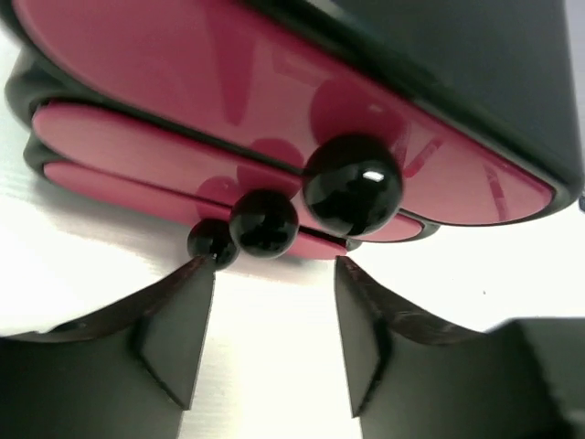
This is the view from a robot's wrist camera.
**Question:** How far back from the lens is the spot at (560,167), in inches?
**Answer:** Somewhere near 4.4 inches.

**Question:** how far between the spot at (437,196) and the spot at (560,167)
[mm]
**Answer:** roughly 37 millimeters

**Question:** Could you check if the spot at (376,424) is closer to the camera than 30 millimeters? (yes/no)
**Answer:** No

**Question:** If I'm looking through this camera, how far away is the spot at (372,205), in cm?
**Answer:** The depth is 9.7 centimeters.

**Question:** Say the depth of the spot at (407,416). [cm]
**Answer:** About 6.6 centimeters.

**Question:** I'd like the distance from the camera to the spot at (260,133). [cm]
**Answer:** The camera is 10.4 centimeters from the spot at (260,133).

